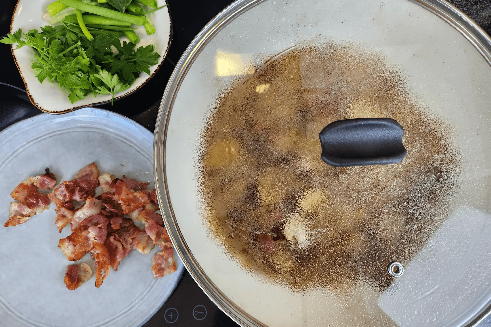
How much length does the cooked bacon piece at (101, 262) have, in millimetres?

45

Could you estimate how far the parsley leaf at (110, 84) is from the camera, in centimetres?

33.6

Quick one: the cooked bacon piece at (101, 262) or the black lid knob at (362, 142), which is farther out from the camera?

cooked bacon piece

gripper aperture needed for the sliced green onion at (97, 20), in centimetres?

0.9

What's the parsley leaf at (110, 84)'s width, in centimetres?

2.9

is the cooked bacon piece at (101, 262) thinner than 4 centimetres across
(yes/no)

Yes

